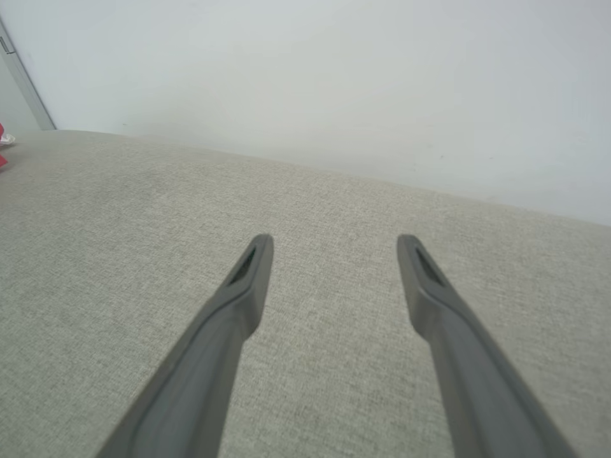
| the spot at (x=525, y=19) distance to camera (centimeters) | 33.2 |
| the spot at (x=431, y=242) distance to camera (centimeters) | 24.3 |
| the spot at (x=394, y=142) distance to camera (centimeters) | 48.5 |
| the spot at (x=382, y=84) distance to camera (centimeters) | 44.3 |
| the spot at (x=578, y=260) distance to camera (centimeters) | 22.4 |
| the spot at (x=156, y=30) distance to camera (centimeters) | 55.1 |
